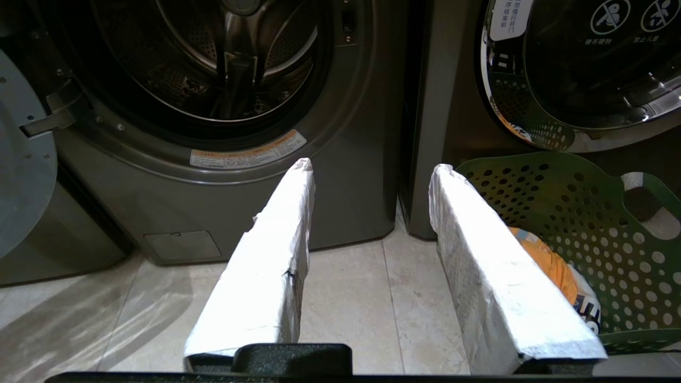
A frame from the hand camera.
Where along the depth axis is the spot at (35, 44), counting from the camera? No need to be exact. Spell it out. Fifty centimetres.
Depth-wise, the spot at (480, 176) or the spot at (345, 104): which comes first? The spot at (345, 104).
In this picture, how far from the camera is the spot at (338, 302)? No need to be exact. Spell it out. Eighty centimetres.
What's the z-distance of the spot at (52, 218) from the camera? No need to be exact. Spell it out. Seventy-seven centimetres.
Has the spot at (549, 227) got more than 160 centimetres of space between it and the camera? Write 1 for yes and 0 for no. 0
